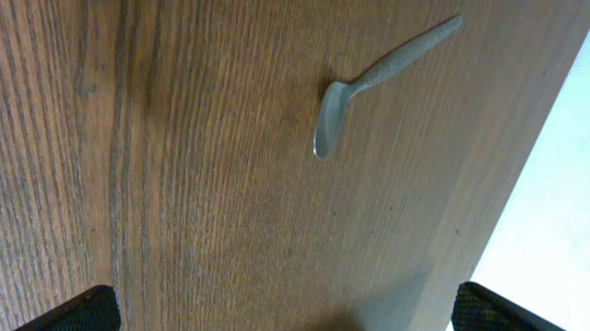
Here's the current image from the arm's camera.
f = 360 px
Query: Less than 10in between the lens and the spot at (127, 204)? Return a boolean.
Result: True
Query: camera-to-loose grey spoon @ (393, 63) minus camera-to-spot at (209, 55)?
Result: 2.4in, approximately.
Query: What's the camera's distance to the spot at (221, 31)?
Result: Estimated at 5.0in.
